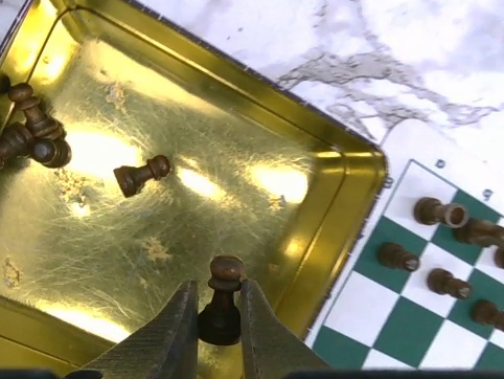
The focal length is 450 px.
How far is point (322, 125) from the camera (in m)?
0.211
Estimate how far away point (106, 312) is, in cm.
24.5
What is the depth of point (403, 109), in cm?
26.3
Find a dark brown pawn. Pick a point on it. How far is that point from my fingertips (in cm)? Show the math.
Where the fingertips would meet: at (220, 290), depth ≈ 14.9 cm
Dark brown pawn: at (222, 303), depth ≈ 14.2 cm
Forward = object depth - fingertip depth = 14.2 - 14.9 = -0.7 cm
Right of the fingertips ≈ 0.1 cm
Down from the fingertips ≈ 0.3 cm
Distance = sqrt(forward^2 + right^2 + down^2) = sqrt((-0.7)^2 + 0.1^2 + 0.3^2) = 0.8 cm
